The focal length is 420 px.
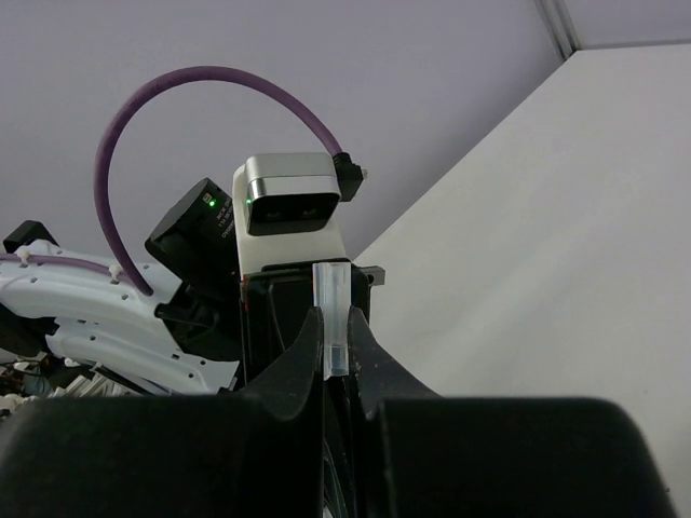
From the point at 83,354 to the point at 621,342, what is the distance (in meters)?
0.530

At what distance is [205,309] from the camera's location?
1.044 ft

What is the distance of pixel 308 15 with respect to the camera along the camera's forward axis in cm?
64.2

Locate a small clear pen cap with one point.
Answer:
(332, 295)

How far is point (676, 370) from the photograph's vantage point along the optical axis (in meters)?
0.343

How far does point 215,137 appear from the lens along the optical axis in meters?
0.664

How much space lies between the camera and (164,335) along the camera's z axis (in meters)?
0.347

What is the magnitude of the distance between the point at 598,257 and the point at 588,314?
74mm

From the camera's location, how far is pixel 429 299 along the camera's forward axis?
0.579 meters

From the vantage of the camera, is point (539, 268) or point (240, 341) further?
point (539, 268)

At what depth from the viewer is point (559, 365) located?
407 millimetres

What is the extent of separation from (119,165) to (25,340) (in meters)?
0.313

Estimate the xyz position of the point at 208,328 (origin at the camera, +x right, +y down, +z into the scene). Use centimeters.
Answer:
(-10.2, 5.2, 31.8)

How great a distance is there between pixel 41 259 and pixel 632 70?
31.19 inches

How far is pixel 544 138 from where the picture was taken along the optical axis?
2.119 ft

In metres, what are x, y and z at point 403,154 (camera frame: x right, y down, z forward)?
(0.110, -0.195, 0.782)

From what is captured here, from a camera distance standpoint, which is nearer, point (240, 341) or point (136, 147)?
point (240, 341)

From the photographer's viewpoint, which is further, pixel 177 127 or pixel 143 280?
pixel 177 127
